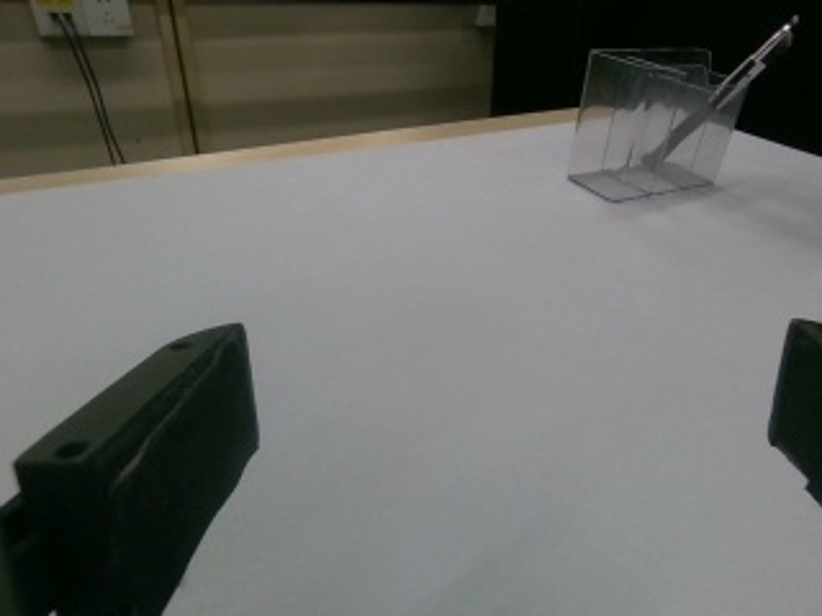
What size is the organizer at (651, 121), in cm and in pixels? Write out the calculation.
Physical size ≈ 11.6 cm
Edge pixels: (656, 50), (656, 193)
Apparent size = 193 - 50 = 143 px
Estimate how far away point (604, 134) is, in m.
0.424
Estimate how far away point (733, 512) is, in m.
0.204
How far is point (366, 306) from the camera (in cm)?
29.0
